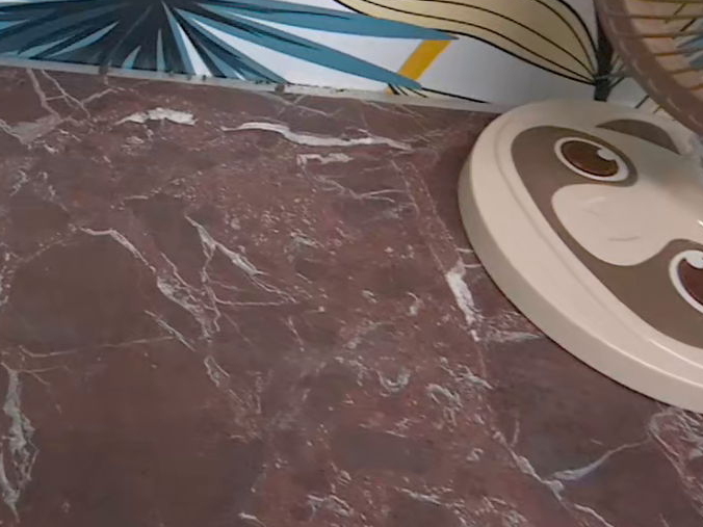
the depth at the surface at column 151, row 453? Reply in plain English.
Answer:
The surface at column 151, row 453 sits about 13.2 inches away.
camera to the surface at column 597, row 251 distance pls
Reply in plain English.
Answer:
It's about 18.3 inches away.
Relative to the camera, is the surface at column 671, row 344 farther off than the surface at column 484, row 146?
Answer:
nope
